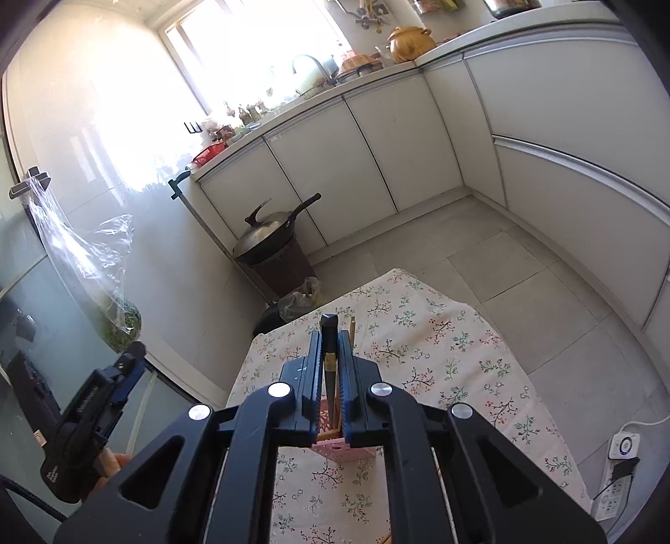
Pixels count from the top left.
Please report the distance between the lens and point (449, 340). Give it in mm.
415 mm
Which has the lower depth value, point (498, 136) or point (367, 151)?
point (498, 136)
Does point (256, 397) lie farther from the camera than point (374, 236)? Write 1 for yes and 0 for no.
0
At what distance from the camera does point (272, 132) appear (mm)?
1011 mm
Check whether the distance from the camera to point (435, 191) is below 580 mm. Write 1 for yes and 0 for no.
0
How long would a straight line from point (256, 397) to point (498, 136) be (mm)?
984 mm
